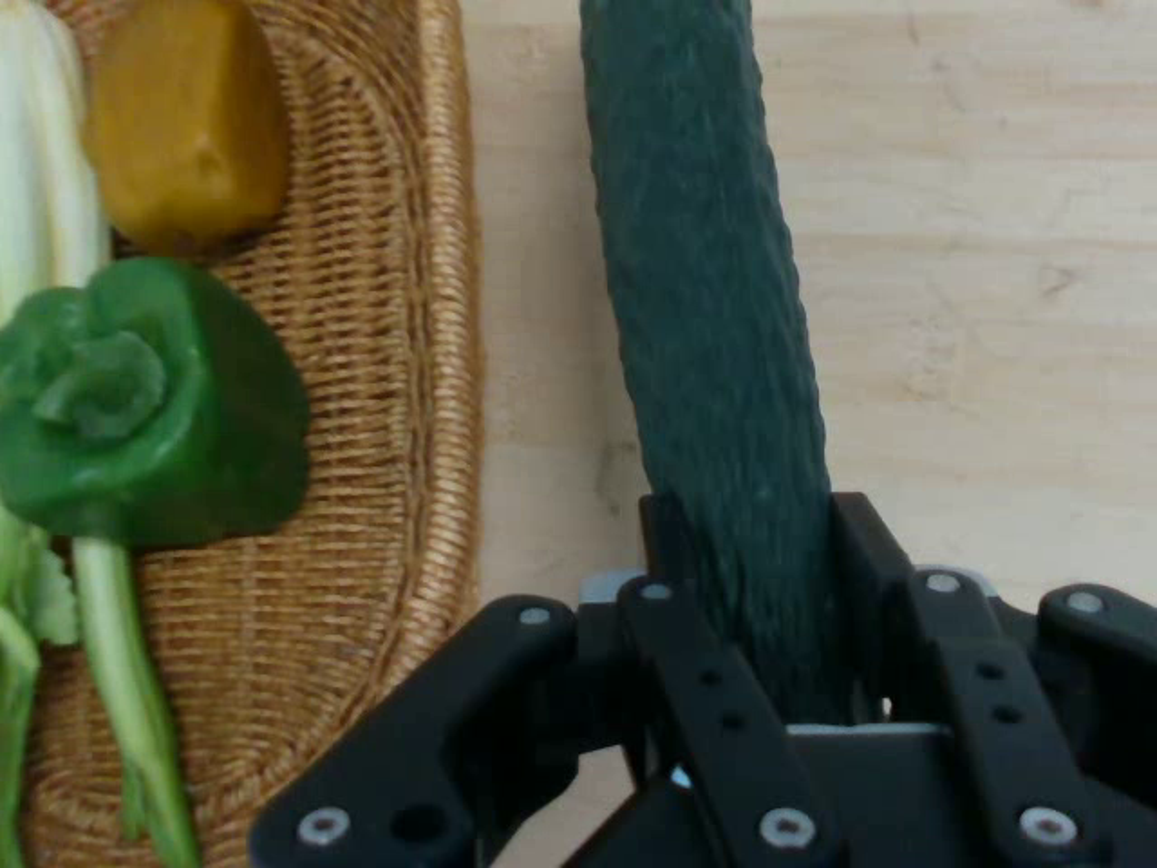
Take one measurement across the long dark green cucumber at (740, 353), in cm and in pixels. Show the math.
Physical size ≈ 3.3 cm
Edges: (625, 374), (806, 342)
Size in the image = √((806 − 625)² + (374 − 342)²) = 184 px
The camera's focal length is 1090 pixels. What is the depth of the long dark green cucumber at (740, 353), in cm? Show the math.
Depth = focal length × physical size / size in the image = 1090 × 3.3 / 184 = 19.5 cm
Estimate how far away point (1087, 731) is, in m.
0.143
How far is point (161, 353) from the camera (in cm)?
27.6
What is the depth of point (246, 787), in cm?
32.2
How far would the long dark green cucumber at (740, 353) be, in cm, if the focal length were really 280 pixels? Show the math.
Depth = focal length × physical size / size in the image = 280 × 3.3 / 184 = 5.0 cm
